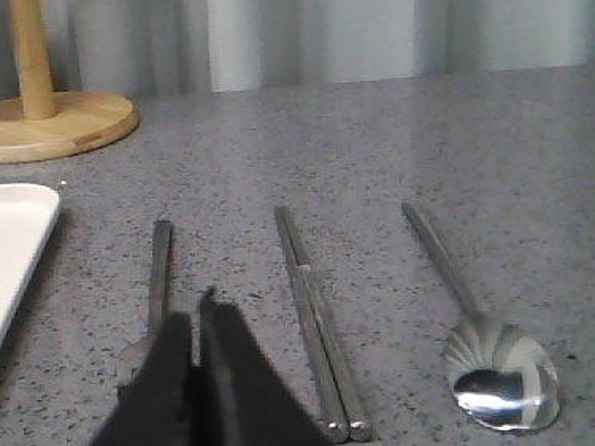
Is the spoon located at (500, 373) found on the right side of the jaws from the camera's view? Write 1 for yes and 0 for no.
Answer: 1
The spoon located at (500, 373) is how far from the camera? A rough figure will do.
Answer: 279 millimeters.
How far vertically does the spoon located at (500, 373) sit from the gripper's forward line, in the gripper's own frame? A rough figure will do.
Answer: 100 millimeters down.
